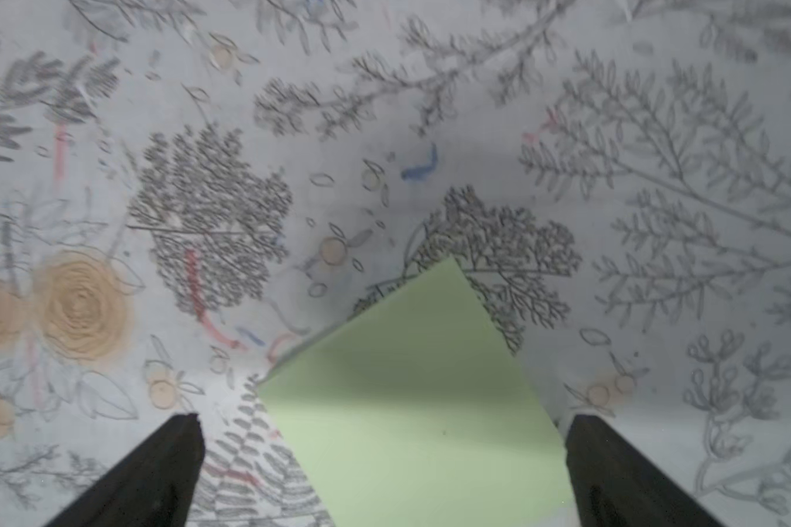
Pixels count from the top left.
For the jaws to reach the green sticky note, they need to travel 0.4 inches to the right, 0.9 inches down and 0.7 inches forward.
